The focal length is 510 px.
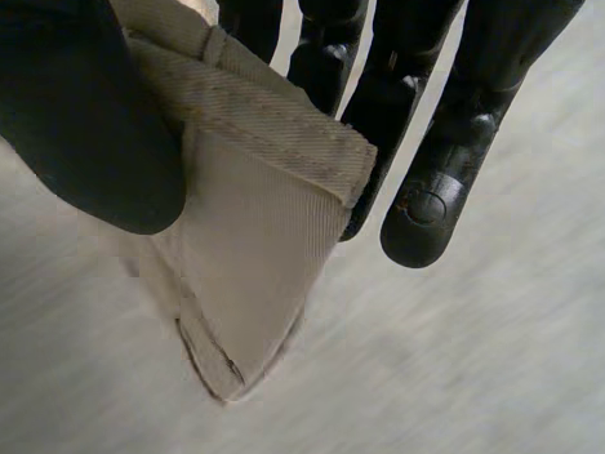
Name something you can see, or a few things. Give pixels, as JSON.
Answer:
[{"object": "shorts", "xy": [252, 232]}]

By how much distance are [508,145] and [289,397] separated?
0.42 meters

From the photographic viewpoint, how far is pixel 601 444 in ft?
1.85

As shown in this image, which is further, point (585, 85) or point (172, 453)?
point (585, 85)

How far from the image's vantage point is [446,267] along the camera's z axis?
1.994 ft

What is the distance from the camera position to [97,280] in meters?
0.54

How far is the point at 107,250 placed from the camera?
1.825 ft

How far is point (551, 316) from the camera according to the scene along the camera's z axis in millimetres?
606

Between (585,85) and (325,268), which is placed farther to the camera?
(585,85)

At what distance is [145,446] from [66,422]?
84 millimetres

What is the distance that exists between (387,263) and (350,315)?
77 millimetres

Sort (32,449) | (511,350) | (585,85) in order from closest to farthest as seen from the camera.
(32,449)
(511,350)
(585,85)

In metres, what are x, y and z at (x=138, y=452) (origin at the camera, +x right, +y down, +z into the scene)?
(-0.165, 0.228, 0.491)

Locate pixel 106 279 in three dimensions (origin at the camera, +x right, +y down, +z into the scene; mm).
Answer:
(-217, 58, 544)

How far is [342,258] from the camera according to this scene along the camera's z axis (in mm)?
596

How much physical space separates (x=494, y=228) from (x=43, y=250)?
0.53 metres

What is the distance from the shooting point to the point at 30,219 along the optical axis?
55.2cm

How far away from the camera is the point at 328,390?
54.2cm
